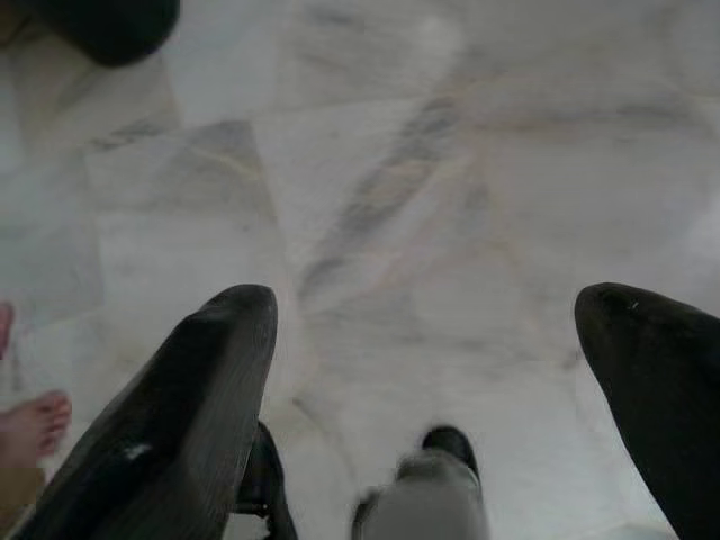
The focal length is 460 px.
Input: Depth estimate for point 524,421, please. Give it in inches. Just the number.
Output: 23.2
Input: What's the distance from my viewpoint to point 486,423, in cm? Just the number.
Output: 59.7
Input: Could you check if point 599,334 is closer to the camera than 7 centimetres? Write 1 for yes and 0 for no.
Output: 0
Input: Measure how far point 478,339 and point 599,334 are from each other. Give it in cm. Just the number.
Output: 54.8
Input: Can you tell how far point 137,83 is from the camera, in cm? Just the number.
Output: 85.2
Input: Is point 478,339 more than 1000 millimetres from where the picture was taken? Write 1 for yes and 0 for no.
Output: 0
